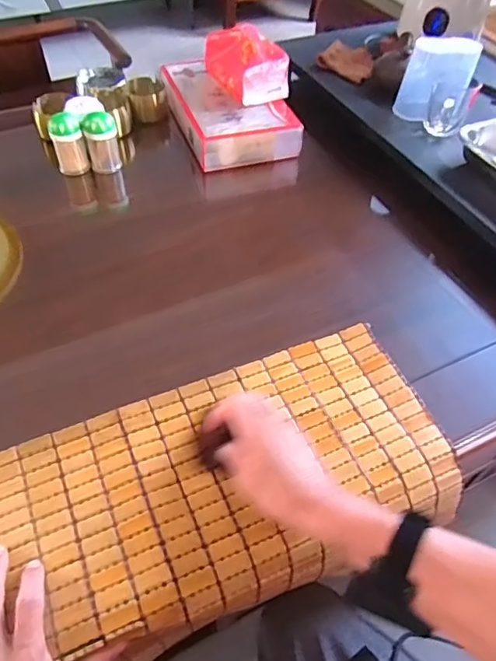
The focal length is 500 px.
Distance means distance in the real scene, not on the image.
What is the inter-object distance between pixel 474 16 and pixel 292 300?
72.2 cm

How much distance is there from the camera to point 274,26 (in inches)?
100.82

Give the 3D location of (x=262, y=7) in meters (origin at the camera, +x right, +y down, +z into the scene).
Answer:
(0.072, -1.617, 2.515)

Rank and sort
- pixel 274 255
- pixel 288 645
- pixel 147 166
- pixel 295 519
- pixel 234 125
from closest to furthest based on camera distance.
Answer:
pixel 295 519 → pixel 288 645 → pixel 274 255 → pixel 234 125 → pixel 147 166

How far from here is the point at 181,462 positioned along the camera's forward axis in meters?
0.499

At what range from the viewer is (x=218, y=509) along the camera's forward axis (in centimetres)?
47.0

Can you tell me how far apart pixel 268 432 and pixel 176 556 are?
0.441 feet

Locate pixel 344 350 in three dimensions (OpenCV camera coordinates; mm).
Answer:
(113, 23, 588)

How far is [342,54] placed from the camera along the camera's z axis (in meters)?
0.942

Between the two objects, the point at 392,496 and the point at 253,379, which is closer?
the point at 392,496

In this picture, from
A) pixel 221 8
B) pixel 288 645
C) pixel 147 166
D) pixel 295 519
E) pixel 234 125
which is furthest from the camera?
pixel 221 8

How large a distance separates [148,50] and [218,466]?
2321mm

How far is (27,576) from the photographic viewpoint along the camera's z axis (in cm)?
42.1

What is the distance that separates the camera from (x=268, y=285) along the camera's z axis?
0.694 meters

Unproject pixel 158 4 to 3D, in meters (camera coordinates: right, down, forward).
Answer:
(-0.422, -1.547, 2.384)

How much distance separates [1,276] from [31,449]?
39.1 centimetres

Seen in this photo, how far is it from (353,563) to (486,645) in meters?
0.098

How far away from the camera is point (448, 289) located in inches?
24.89

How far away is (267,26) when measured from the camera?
2552 millimetres

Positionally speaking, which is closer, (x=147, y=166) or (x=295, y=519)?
(x=295, y=519)

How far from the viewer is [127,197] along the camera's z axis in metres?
0.863

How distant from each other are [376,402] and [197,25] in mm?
2439

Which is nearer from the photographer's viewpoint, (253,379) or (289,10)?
(253,379)
